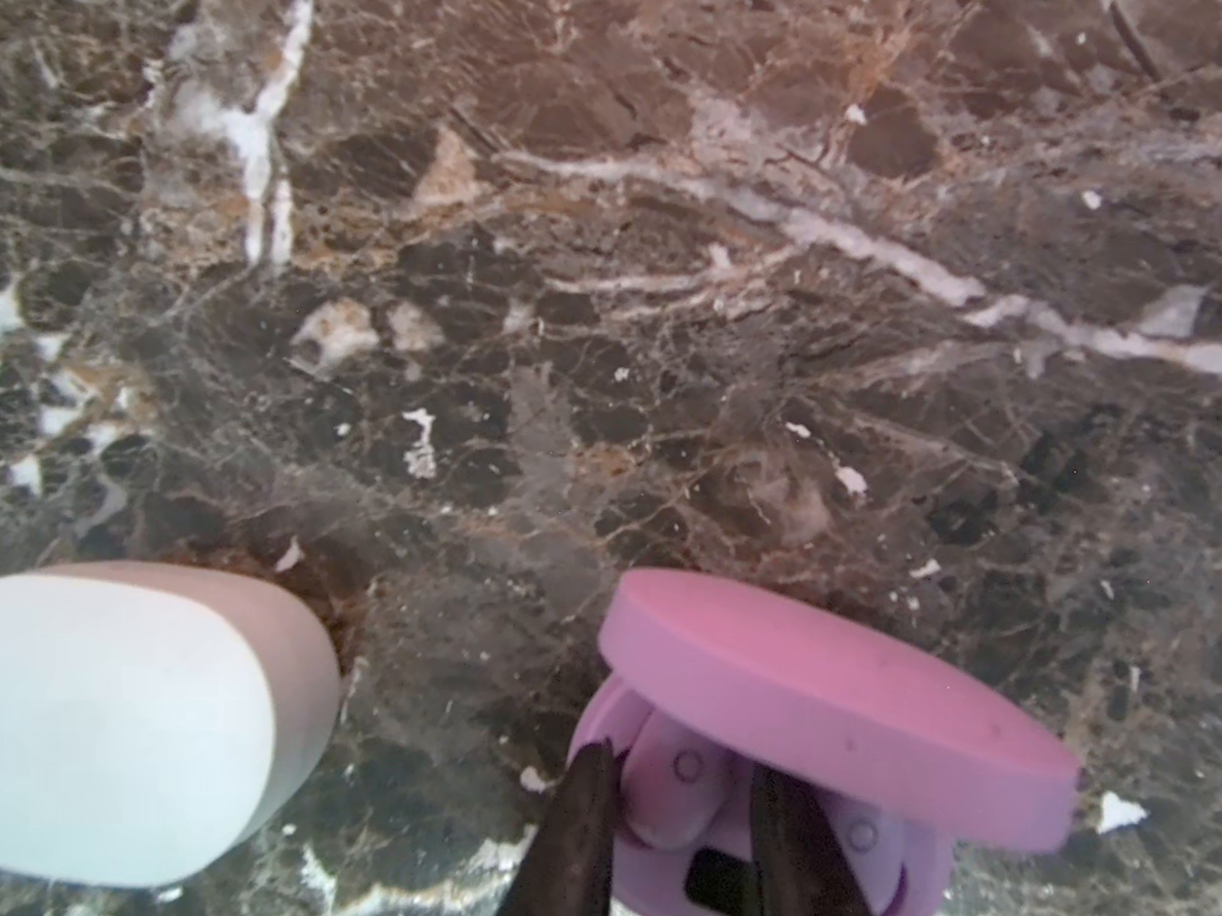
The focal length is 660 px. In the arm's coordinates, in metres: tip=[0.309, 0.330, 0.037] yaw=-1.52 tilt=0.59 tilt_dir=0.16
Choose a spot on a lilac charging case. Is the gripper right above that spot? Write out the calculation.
Lilac charging case: pixel (812, 694)
Where the gripper would land: (670, 776)
Error right in the picture ≈ 0.016 m
Error up in the picture ≈ 0.019 m
Picture right, in the arm's axes = (cos(yaw), sin(yaw)) = (cos(-1.52), sin(-1.52)) = (0.051, -0.999)
Picture up, in the arm's axes = (-sin(yaw), cos(yaw)) = (0.999, 0.051)
Move = error right × picture right + error up × picture up = 0.016 × (0.051, -0.999) + 0.019 × (0.999, 0.051) = (0.020, -0.015) m
Target = tip + move = (0.309, 0.330) + (0.020, -0.015) = (0.329, 0.315) m
Length of the move = √(0.020² + (-0.015)²) = 0.025 m
Lined up (within 0.02 m)? 0.025 ≥ 0.02, so no
